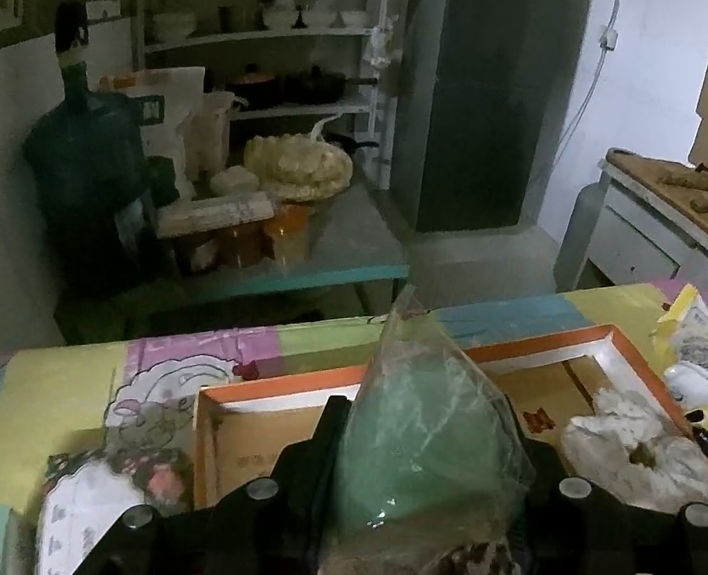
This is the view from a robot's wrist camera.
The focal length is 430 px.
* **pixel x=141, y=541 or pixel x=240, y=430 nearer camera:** Pixel x=141, y=541.
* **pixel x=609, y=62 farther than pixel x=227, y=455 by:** 46.5 in.
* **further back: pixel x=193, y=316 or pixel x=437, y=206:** Pixel x=437, y=206.
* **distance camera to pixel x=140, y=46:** 51.9 in.
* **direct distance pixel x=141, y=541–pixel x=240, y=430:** 7.3 in.
